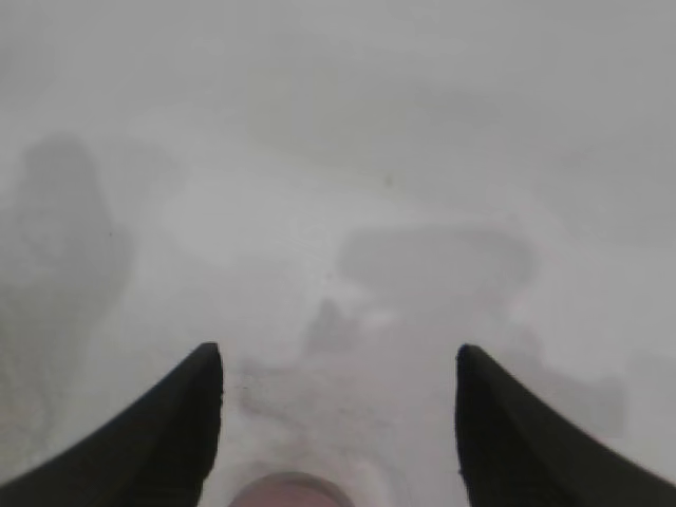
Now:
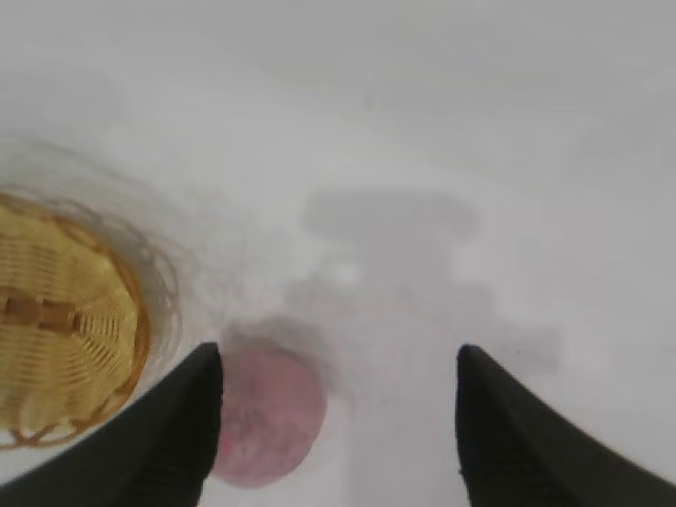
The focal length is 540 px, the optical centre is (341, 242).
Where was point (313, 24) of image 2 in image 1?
[321, 106]
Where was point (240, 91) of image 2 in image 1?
[248, 184]
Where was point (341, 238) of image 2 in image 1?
[369, 338]
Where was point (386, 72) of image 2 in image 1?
[404, 149]
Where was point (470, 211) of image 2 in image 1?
[516, 299]
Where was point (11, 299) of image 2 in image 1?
out of view
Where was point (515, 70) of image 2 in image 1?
[551, 134]
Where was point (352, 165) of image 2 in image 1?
[375, 254]
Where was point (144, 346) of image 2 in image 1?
hidden
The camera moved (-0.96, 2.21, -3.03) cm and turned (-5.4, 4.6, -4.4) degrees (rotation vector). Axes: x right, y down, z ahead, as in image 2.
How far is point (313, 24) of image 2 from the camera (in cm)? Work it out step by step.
Match in image 1: (321, 106)
Lens distortion: small
Without the rotation = (321, 106) rotated by (5.4, -4.6, 4.4) degrees = (289, 47)
Parallax in x = 289 − 313 = -24 px
Pixels from centre = 289 − 341 = -52 px
Depth = (focal length × move right − pixels from centre × move ahead) / parallax = (540 × (-0.96) − (-52) × (-3.03)) / (-24) = (-518.4 − 157.56) / (-24) = -675.96 / (-24) = 28.2 cm
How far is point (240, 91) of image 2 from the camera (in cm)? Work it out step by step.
Match in image 1: (248, 184)
Lens distortion: small
Without the rotation = (248, 184) rotated by (5.4, -4.6, 4.4) degrees = (208, 121)
Parallax in x = 208 − 240 = -32 px
Pixels from centre = 208 − 341 = -133 px
Depth = (focal length × move right − pixels from centre × move ahead) / parallax = (540 × (-0.96) − (-133) × (-3.03)) / (-32) = (-518.4 − 402.99) / (-32) = -921.39 / (-32) = 28.8 cm
